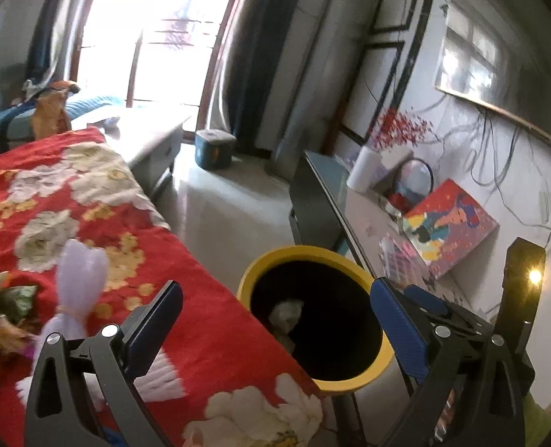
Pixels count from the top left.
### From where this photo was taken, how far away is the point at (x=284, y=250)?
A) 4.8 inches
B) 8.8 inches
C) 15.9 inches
C) 15.9 inches

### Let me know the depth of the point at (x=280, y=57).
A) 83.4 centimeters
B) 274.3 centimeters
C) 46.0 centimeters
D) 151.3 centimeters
D) 151.3 centimeters

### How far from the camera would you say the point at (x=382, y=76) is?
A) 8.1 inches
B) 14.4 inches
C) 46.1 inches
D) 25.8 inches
C) 46.1 inches

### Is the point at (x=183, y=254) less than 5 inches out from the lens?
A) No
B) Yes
A) No

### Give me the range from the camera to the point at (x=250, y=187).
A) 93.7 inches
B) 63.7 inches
B) 63.7 inches

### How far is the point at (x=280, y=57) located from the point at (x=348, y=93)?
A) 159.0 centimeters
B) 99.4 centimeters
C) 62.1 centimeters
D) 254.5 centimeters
C) 62.1 centimeters

